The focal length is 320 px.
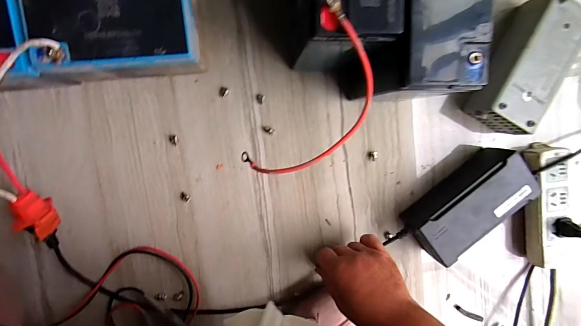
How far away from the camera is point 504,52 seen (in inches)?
16.40

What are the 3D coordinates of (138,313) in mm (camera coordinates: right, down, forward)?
(-203, 201, 428)

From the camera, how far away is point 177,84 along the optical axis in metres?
0.404

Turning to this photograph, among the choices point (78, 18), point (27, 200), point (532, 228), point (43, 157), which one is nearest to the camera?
point (78, 18)

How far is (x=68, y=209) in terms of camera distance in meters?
0.413

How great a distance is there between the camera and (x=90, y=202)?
0.412 m

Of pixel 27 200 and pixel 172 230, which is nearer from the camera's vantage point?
pixel 27 200

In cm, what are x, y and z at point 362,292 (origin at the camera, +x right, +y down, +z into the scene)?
(7.9, 14.2, 34.9)

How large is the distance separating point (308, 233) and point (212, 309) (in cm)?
17.0

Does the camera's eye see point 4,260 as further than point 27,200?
Yes

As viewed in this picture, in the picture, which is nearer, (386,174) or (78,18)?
(78,18)

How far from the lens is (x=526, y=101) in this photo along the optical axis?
0.396 metres

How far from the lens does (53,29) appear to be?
0.964ft

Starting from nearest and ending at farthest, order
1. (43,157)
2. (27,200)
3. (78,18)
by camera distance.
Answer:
(78,18) < (27,200) < (43,157)

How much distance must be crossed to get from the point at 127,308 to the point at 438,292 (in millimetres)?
442

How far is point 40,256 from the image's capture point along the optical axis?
1.341 feet

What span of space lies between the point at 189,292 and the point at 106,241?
128 mm

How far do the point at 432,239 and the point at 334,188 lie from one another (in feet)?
0.458

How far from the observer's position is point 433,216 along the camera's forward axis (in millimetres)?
405

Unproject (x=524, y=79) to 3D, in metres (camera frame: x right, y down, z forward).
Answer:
(0.294, -0.105, 0.393)

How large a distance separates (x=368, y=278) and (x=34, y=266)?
0.419m

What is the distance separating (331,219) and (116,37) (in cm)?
33.5

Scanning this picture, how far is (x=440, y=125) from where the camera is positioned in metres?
0.450
